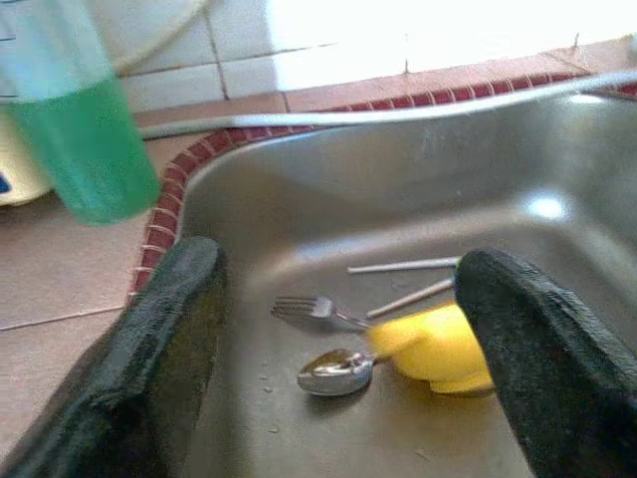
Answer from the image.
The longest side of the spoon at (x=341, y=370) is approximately 5.8cm.
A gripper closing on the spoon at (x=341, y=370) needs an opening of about 3.7cm.
